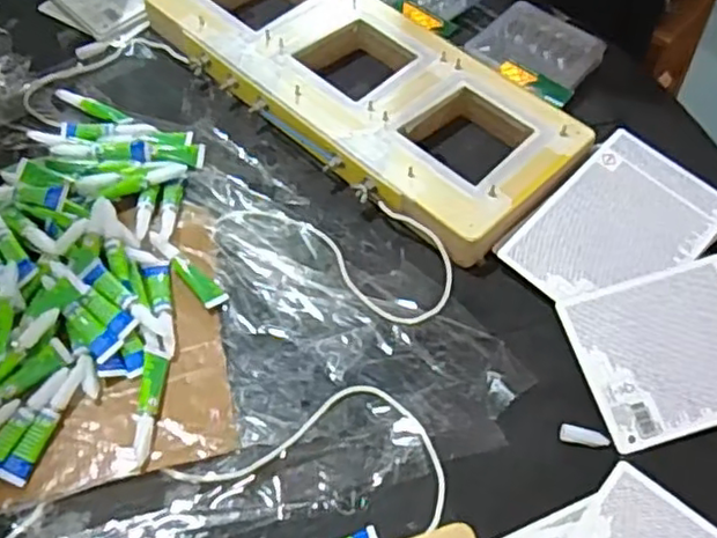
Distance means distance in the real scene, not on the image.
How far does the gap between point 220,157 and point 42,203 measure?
0.15m

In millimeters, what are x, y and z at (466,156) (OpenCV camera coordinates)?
(97, -101, 663)

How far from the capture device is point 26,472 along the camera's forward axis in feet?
1.62

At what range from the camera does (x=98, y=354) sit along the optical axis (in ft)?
1.72

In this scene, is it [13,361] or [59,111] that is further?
[59,111]

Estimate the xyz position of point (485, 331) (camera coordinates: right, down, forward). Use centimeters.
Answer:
(9.4, 4.6, 55.8)

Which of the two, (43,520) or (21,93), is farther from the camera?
(21,93)

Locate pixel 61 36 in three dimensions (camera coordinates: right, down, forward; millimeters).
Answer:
(-296, -232, 741)

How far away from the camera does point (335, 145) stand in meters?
0.62

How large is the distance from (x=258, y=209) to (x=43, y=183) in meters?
0.17

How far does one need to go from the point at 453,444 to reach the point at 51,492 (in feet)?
0.86

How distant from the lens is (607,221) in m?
0.59

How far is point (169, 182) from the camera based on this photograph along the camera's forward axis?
0.62 meters

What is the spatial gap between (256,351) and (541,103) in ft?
1.06

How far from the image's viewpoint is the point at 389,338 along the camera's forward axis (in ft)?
1.82

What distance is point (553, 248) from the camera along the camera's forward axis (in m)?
0.58

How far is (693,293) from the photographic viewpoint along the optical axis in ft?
1.80

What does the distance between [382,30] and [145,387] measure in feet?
1.33

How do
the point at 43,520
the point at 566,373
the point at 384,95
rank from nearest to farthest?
1. the point at 43,520
2. the point at 566,373
3. the point at 384,95

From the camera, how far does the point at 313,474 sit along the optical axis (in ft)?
1.63

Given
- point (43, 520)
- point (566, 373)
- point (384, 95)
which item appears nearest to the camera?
point (43, 520)

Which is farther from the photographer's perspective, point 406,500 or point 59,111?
point 59,111

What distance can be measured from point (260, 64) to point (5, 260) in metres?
0.27
